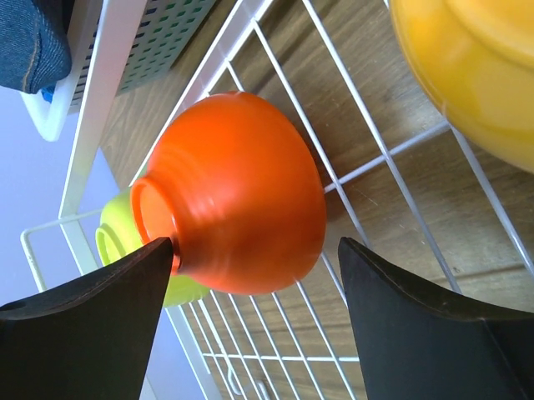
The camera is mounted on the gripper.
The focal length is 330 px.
the orange bowl at (243, 192) span across ... 3.9 inches
camera-to-orange bowl at (243, 192) distance ... 5.5 inches
distance from the orange bowl at (243, 192) to the green bowl at (118, 245) ... 5.3 inches
